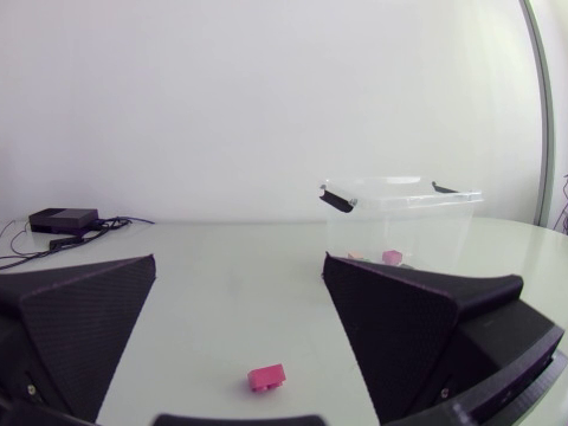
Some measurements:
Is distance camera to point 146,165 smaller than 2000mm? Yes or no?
yes
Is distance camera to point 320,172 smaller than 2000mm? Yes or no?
yes
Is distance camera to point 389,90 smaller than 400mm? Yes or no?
no
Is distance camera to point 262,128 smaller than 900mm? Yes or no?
yes
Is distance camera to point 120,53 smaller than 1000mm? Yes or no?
yes
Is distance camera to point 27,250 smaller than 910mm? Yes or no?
yes
